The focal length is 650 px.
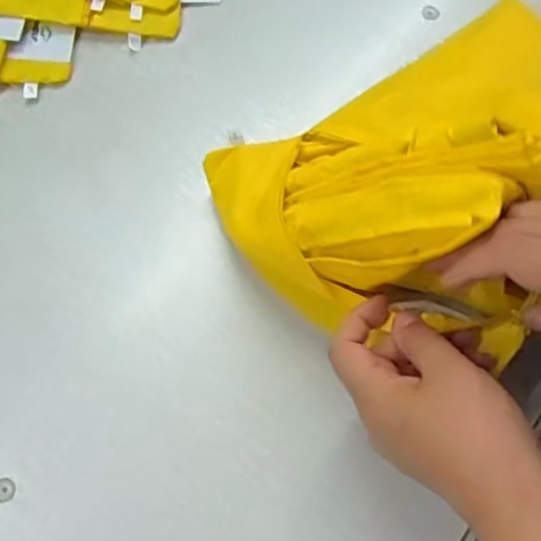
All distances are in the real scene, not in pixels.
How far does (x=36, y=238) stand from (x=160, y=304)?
10.6 cm

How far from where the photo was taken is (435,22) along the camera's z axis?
0.55m

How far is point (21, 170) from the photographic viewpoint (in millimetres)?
492

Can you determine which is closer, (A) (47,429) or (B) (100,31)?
(A) (47,429)

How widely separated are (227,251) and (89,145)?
5.55 inches

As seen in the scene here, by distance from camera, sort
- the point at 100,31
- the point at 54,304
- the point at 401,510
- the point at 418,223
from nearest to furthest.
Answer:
the point at 418,223 < the point at 401,510 < the point at 54,304 < the point at 100,31

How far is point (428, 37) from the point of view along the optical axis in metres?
0.55

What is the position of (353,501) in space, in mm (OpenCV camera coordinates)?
(53, 146, 418)

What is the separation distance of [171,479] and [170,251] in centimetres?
15.5

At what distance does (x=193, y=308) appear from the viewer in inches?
17.99

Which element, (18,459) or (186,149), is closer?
(18,459)

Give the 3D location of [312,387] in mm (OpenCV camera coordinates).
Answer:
(28, 78, 441)

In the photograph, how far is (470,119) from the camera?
0.42 metres

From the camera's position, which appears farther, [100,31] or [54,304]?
[100,31]

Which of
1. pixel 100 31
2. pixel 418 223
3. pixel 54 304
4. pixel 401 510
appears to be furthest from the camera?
pixel 100 31

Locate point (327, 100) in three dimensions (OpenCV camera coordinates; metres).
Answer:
(0.046, -0.137, 0.521)

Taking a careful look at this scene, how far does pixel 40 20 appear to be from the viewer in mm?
522

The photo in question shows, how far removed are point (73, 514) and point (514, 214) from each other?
1.035 feet

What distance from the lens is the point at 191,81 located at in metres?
0.52

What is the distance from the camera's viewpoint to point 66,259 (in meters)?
0.47

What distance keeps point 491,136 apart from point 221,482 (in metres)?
0.27

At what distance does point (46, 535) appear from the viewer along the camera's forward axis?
1.347ft

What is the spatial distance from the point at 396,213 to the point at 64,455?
26.2cm
